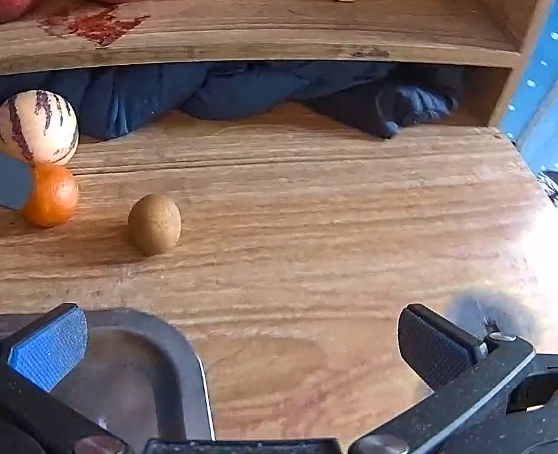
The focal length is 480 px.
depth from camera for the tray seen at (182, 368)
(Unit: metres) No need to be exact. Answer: It's roughly 0.19 m from the lens.
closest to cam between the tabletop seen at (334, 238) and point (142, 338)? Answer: Point (142, 338) is closest.
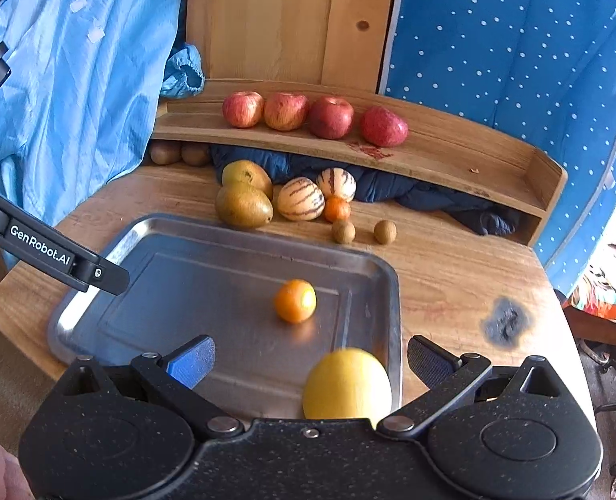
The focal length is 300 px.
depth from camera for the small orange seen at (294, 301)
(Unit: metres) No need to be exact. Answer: It's roughly 0.23 m from the lens.
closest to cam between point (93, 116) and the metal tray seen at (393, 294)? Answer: The metal tray seen at (393, 294) is closest.
